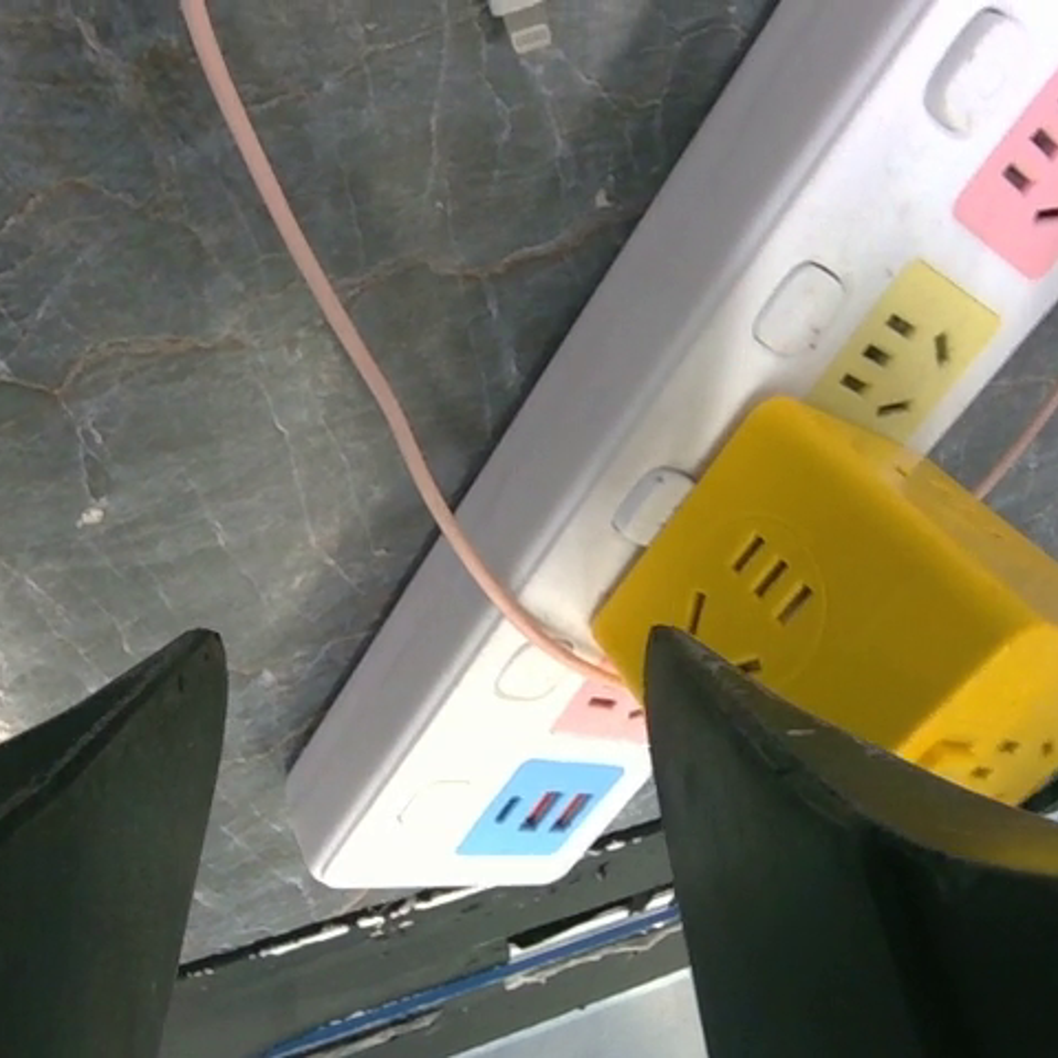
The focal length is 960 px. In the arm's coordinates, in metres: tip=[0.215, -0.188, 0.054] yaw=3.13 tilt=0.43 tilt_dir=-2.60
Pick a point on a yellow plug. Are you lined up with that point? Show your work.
Yellow plug: at (834, 563)
Where the gripper would land: (341, 486)
Offset right in the image ~ 0.061 m
Offset up in the image ~ 0.013 m (measured in the arm's xy plane; from this camera angle, the point appears below the landing spot)
Image right, in the arm's axes = (cos(yaw), sin(yaw)) = (cos(3.13), sin(3.13)) = (-1.000, 0.012)
Image up, in the arm's axes = (-sin(yaw), cos(yaw)) = (-0.012, -1.000)
Move = offset right * image right + offset up * image up = 0.061 * (-1.000, 0.012) + 0.013 * (-0.012, -1.000) = (-0.061, -0.012) m
Target = tip + move = (0.215, -0.188) + (-0.061, -0.012) = (0.154, -0.200) m
Length of the move = sqrt((-0.061)**2 + (-0.012)**2) = 0.062 m
Lined up (within 0.02 m)? 0.062 >= 0.02, so no
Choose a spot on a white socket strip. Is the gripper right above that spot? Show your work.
White socket strip: at (821, 175)
Where the gripper would land: (341, 486)
Offset right in the image ~ 0.069 m
Offset up in the image ~ 0.061 m
Image right, in the arm's axes = (cos(yaw), sin(yaw)) = (cos(3.13), sin(3.13)) = (-1.000, 0.012)
Image up, in the arm's axes = (-sin(yaw), cos(yaw)) = (-0.012, -1.000)
Move = offset right * image right + offset up * image up = 0.069 * (-1.000, 0.012) + 0.061 * (-0.012, -1.000) = (-0.070, -0.060) m
Target = tip + move = (0.215, -0.188) + (-0.070, -0.060) = (0.145, -0.248) m
Length of the move = sqrt((-0.070)**2 + (-0.060)**2) = 0.092 m
Lined up (within 0.02 m)? 0.092 >= 0.02, so no
